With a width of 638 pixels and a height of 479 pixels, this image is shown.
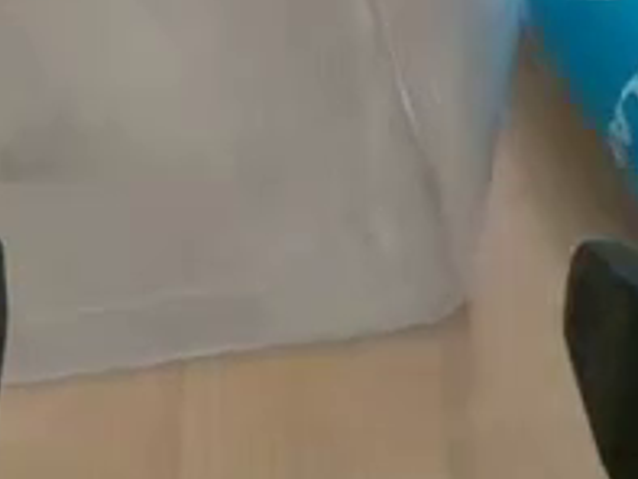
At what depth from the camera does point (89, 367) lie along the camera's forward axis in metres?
0.202

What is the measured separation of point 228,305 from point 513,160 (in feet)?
0.221

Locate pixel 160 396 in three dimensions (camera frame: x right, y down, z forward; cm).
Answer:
(-3.0, 2.9, 19.7)

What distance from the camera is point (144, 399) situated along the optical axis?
0.197 metres

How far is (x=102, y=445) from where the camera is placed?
192 mm

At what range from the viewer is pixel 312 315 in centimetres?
20.3

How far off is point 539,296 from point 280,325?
48 millimetres

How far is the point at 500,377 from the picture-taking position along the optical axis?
0.638 ft

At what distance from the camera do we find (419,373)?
0.643 feet

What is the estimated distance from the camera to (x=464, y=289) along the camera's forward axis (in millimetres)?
202

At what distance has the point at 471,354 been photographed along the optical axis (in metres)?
0.198

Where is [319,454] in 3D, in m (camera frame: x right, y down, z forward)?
(-0.001, 0.037, 0.188)
